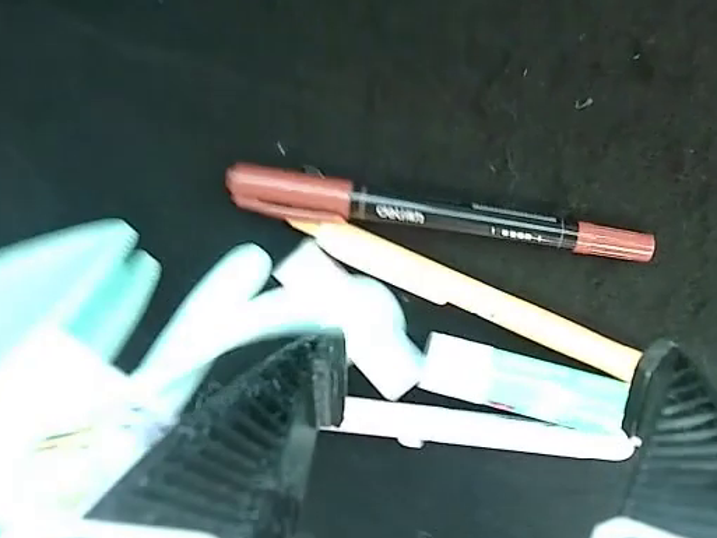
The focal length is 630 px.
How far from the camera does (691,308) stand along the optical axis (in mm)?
221

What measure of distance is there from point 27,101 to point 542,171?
183mm

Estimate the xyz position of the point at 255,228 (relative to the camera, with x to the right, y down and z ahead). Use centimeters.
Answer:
(-3.8, -1.5, 23.1)

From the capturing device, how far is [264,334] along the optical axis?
236mm

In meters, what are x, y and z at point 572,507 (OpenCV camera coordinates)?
(0.084, 0.094, 0.246)

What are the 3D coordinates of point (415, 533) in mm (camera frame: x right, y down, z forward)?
(23, 107, 258)

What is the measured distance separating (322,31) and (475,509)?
0.19m

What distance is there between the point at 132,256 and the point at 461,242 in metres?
0.12

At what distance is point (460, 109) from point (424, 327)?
3.12 inches

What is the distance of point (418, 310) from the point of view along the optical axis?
0.756 feet

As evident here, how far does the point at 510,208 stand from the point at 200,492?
15.7cm

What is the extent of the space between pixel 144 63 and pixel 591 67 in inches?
5.94

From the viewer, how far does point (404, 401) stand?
0.24m

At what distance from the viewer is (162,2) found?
0.21 metres

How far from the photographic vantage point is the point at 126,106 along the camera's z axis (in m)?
0.23

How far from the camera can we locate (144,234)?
0.777 feet

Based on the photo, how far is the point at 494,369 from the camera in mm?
226

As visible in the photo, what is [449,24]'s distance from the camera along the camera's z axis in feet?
0.67
